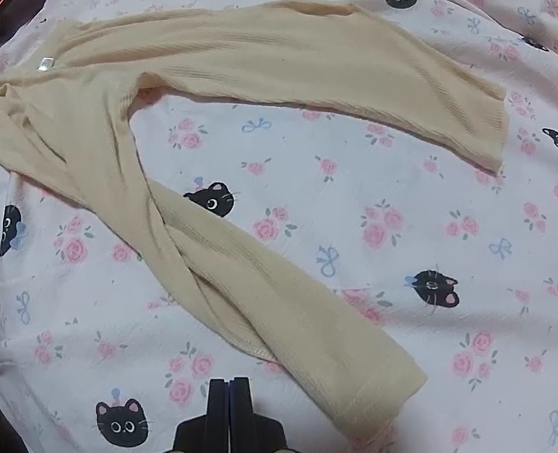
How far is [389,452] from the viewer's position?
13.8cm

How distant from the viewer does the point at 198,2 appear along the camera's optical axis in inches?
13.13

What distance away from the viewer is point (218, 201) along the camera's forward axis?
0.20m

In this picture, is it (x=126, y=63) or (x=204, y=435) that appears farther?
(x=126, y=63)

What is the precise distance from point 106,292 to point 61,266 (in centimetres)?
3.7

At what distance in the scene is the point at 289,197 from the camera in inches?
8.06

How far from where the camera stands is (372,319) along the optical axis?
0.17m

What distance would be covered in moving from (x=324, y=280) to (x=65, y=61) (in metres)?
0.30

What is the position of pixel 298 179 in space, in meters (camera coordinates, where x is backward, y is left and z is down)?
(-0.212, -0.012, -0.028)

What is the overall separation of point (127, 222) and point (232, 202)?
2.40 inches

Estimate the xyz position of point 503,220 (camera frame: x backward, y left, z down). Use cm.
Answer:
(-20.0, -14.4, -1.1)

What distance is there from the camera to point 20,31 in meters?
0.37

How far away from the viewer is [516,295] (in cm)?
16.7

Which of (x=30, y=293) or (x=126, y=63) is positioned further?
(x=126, y=63)

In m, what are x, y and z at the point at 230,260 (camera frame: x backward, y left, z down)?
(-0.179, 0.024, 0.017)

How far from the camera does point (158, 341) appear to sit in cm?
17.0

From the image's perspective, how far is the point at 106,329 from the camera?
173 mm

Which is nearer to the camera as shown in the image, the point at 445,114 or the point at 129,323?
the point at 129,323

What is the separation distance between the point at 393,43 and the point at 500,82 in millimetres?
102

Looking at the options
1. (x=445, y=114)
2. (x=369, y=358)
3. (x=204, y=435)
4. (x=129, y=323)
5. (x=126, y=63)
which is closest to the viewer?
(x=204, y=435)

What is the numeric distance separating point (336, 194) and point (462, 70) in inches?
6.73

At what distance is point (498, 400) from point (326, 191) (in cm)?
15.1

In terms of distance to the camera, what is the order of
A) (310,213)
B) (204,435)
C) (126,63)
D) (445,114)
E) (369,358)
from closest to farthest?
1. (204,435)
2. (369,358)
3. (310,213)
4. (445,114)
5. (126,63)
